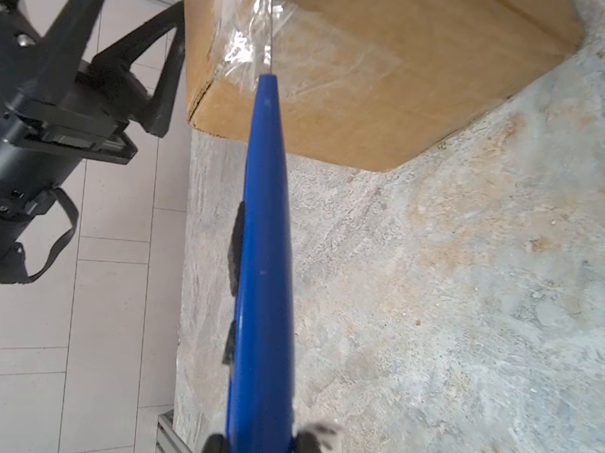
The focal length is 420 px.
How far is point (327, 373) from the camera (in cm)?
35.1
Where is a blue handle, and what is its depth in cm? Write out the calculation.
Pixel: (264, 354)
Endpoints: (235, 318), (292, 319)
Size in the image = √((292 - 235)² + (319 - 318)²) = 57 px
Real size ≈ 1.2 cm
Depth = focal length · real size / size in the image = 420 · 1.2 / 57 = 8.8 cm
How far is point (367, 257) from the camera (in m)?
0.323
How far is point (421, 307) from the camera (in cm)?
27.4
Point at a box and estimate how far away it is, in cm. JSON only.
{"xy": [421, 13], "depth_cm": 16.9}
